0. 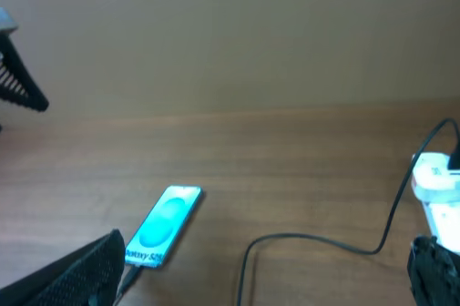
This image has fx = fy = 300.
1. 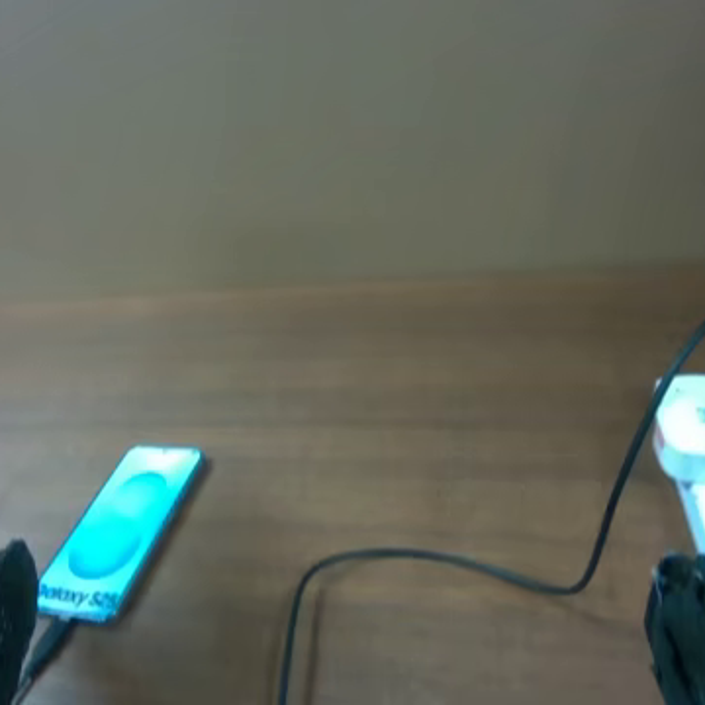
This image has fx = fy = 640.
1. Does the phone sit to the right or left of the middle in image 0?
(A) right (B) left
B
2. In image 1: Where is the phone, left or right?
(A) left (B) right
A
